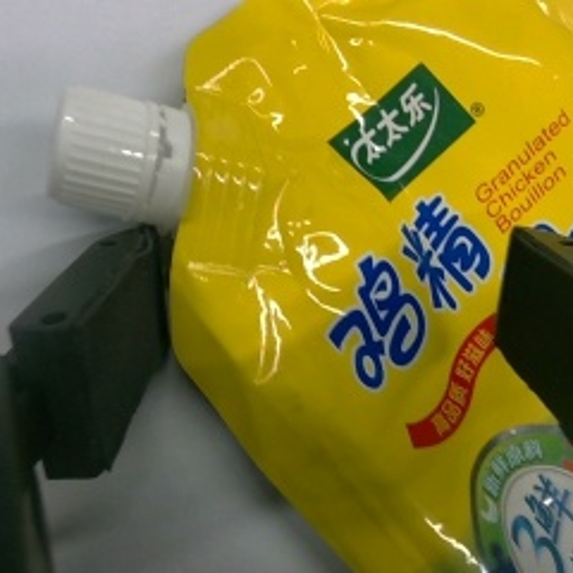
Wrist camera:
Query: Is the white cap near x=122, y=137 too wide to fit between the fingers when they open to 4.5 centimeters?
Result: No.
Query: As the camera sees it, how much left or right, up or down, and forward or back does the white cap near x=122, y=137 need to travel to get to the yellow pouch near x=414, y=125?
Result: Right: 5.5 centimeters; up: 1.3 centimeters; forward: 3.4 centimeters.
